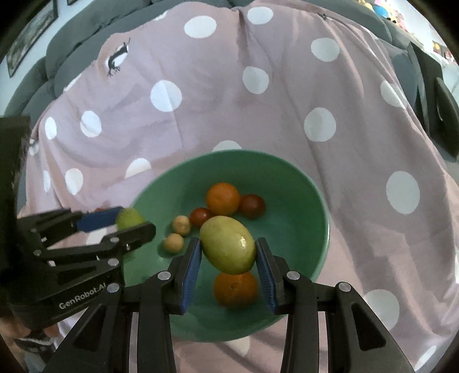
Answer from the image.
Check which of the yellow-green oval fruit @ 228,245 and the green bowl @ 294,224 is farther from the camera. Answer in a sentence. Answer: In terms of distance to the camera, between the yellow-green oval fruit @ 228,245 and the green bowl @ 294,224 the larger belongs to the green bowl.
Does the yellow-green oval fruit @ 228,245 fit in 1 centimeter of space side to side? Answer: No
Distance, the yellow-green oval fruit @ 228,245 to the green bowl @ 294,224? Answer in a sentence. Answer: distance from the yellow-green oval fruit @ 228,245 to the green bowl @ 294,224 is roughly 10.6 centimeters
